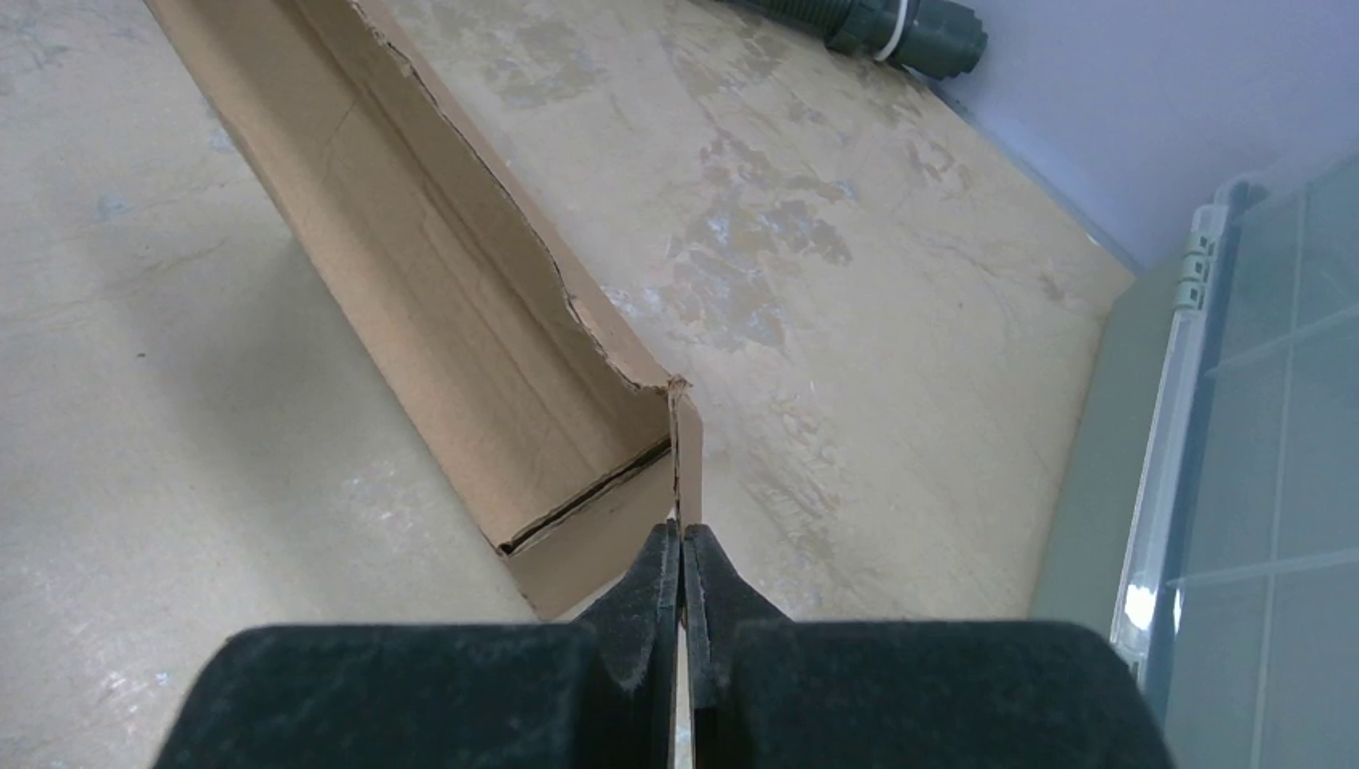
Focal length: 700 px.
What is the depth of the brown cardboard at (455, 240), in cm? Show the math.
Real span ≈ 5.5 cm
Opposite edges: (345, 312), (526, 195)
Span in pixels = √((526 - 345)² + (312 - 195)²) = 216 px
Distance = focal length · real span / span in pixels = 700 · 5.5 / 216 = 17.8 cm
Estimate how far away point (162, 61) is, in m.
0.420
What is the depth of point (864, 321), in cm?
43.9
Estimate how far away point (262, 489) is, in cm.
32.9
